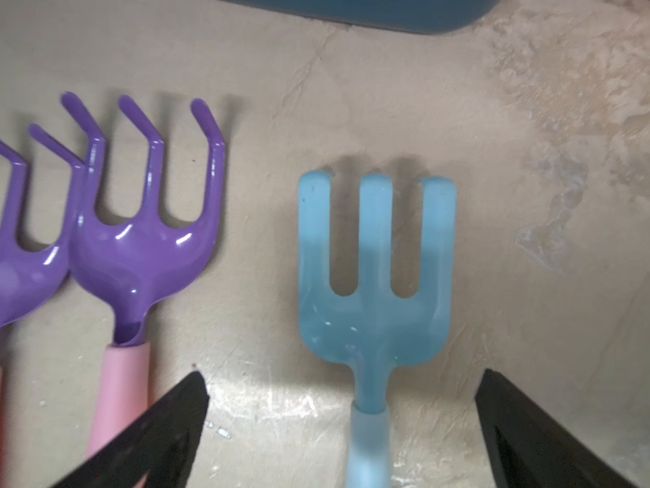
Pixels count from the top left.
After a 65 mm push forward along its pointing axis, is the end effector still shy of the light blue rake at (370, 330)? No.
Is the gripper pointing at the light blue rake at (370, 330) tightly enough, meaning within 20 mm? Yes.
